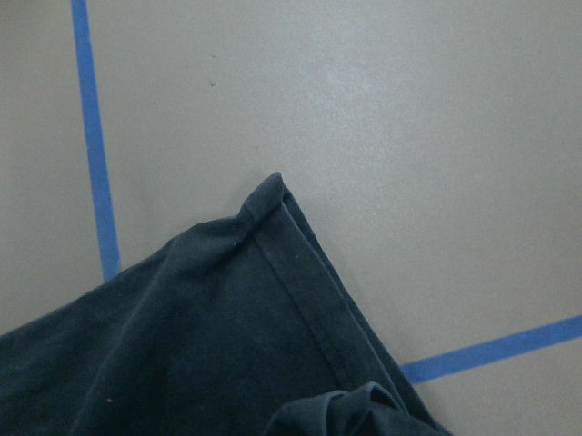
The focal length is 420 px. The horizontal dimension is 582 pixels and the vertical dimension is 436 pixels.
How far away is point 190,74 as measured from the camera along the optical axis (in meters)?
0.261

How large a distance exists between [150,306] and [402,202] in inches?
5.67

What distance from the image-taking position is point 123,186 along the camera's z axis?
0.779 feet

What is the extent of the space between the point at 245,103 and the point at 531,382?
214mm

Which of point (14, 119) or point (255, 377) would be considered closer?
point (255, 377)

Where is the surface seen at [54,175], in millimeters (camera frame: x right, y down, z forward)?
(-136, -23, 240)

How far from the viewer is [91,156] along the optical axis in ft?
0.798

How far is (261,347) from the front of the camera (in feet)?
0.680

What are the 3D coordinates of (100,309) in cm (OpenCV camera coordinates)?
(-9.7, 4.7, 21.2)

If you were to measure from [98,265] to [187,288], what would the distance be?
0.170ft

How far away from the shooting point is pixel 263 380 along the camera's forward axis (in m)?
0.203

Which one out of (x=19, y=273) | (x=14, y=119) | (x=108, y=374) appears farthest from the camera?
(x=14, y=119)

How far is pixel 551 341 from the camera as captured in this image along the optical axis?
0.210m

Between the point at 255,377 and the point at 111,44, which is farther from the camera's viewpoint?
the point at 111,44

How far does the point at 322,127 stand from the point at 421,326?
12.4 cm

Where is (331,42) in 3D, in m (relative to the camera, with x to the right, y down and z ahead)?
(0.025, -0.112, 0.269)

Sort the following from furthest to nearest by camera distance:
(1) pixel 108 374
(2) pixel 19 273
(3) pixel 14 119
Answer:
(3) pixel 14 119 > (2) pixel 19 273 > (1) pixel 108 374

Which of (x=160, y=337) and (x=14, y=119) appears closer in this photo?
(x=160, y=337)

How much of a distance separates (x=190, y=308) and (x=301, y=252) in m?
0.063

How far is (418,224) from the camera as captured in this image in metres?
0.230

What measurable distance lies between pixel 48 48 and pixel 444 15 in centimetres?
25.7

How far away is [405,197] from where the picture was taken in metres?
0.235

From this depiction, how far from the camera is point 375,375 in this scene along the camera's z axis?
0.200 metres
